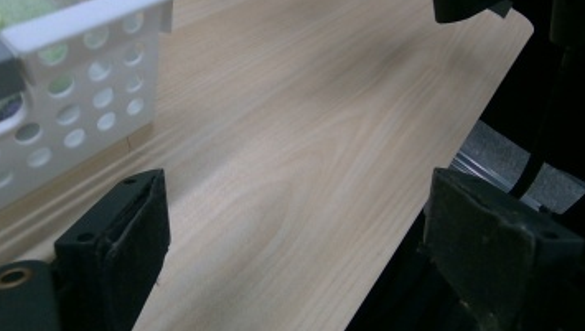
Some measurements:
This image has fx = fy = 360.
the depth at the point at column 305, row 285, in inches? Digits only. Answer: 6.3
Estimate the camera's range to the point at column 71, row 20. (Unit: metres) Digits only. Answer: 0.094
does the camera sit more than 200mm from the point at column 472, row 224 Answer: no
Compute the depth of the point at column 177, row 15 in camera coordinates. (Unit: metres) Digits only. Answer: 0.240
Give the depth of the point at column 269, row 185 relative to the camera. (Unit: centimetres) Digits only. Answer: 18.5
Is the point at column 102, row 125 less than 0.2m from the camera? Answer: yes
